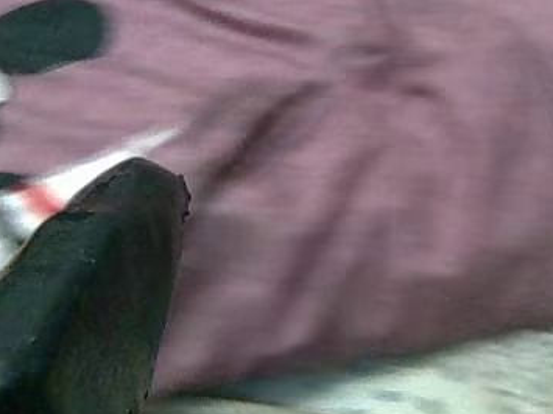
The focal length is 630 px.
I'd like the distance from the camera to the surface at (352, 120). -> 0.281 m
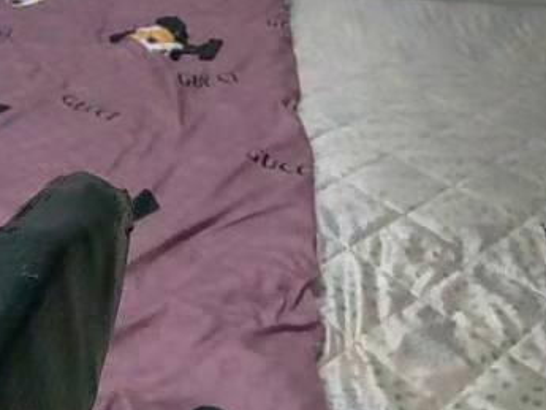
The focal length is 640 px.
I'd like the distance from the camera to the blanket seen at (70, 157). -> 0.779 m
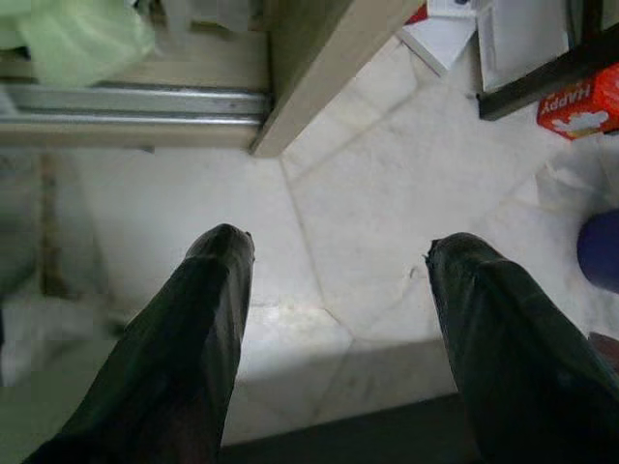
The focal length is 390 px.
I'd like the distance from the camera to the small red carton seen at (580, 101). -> 0.758 m
